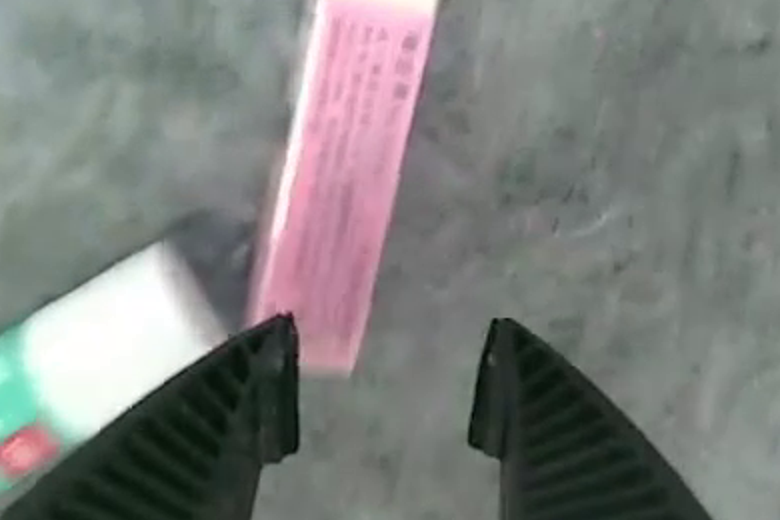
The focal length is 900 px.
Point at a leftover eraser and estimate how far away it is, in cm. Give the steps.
Position in the image: (367, 137)
Edge pixels: (286, 145), (400, 168)
Size in pixels = √((400 − 286)² + (168 − 145)²) = 116 px
Physical size ≈ 1.6 cm
Distance from the camera = focal length × physical size ÷ size in pixels = 900 × 1.6 ÷ 116 = 12.4 cm
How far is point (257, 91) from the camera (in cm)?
13.4
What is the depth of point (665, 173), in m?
0.148
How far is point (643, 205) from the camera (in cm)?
14.9
